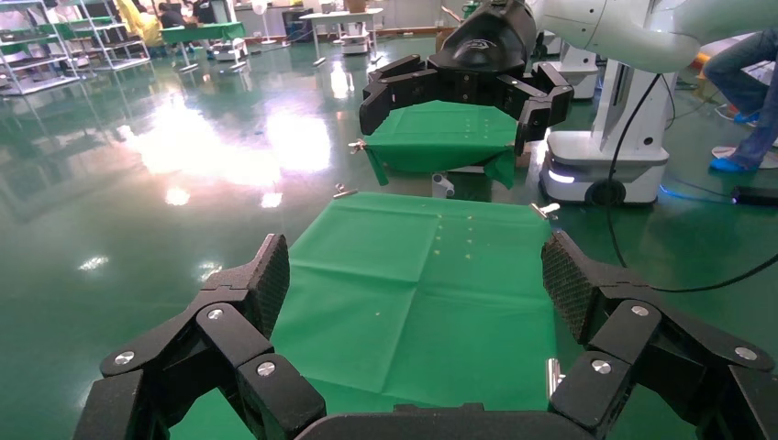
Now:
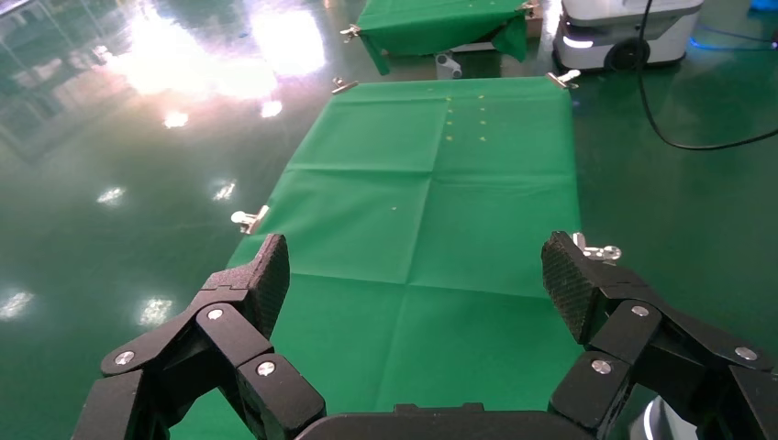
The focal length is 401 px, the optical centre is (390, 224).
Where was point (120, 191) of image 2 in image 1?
[106, 261]
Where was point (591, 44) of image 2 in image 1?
[573, 180]
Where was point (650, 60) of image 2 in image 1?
[626, 199]
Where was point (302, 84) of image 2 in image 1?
[305, 182]
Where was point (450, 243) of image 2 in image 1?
[429, 356]
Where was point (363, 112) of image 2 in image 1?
[360, 218]
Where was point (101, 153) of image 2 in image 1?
[97, 222]
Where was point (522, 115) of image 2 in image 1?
[506, 239]
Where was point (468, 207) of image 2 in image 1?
[449, 321]
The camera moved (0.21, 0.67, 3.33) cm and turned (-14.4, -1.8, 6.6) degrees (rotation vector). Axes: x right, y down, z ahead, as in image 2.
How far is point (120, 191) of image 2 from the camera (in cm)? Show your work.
Same point in image 1: (106, 261)
Lens distortion: small
Corrected for the turn = (106, 261) rotated by (14.4, 1.8, -6.6) degrees = (125, 191)
Disparity in x = 125 − 120 = 5 px, too small to triangulate
Estimated depth ≈ 200.5 cm
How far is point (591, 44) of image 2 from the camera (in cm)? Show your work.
Same point in image 1: (573, 180)
Lens distortion: small
Corrected for the turn = (573, 180) rotated by (14.4, 1.8, -6.6) degrees = (589, 47)
Disparity in y = 47 − 44 = 3 px, too small to triangulate
Estimated depth ≈ 199.3 cm
